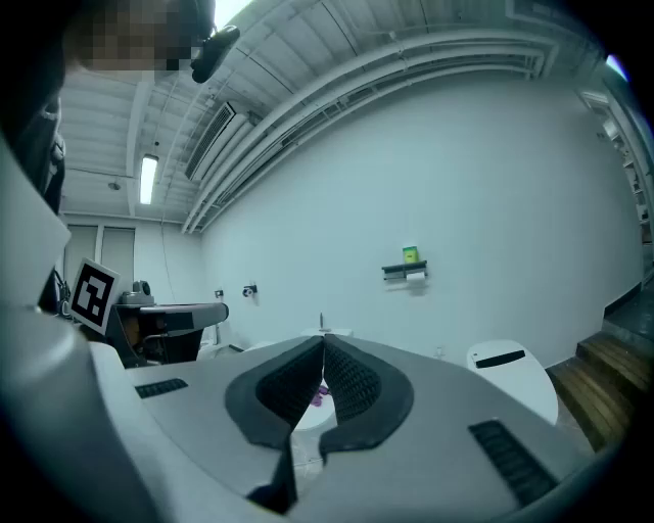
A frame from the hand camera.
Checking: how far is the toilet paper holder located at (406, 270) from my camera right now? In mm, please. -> 1004 millimetres
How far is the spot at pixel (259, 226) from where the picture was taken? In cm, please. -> 189.2 centimetres
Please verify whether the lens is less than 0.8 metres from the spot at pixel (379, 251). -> nope
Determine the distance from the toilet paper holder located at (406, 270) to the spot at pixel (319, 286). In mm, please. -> 752 millimetres
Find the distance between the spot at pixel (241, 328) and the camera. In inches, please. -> 85.3 inches
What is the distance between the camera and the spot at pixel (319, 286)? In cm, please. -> 139.0 centimetres
